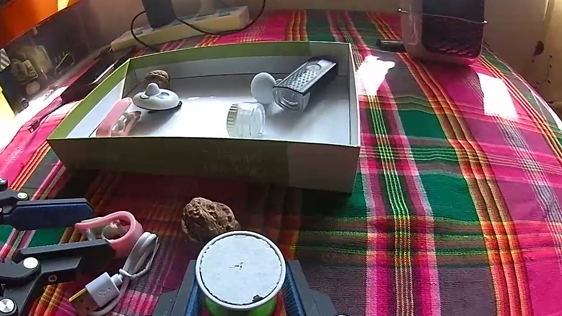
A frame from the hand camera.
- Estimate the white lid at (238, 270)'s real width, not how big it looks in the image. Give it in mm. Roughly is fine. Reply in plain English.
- In reality, the white lid at (238, 270) is 33 millimeters wide.
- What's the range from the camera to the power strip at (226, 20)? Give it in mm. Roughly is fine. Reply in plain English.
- Looking through the camera, the power strip at (226, 20) is about 386 millimeters away.
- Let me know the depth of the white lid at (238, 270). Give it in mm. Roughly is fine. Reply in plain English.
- The z-distance from the camera to the white lid at (238, 270) is 102 millimeters.
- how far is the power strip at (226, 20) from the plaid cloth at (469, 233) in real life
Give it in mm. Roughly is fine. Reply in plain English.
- A string stretched from the plaid cloth at (469, 233) to the power strip at (226, 20) would measure 429 millimeters.
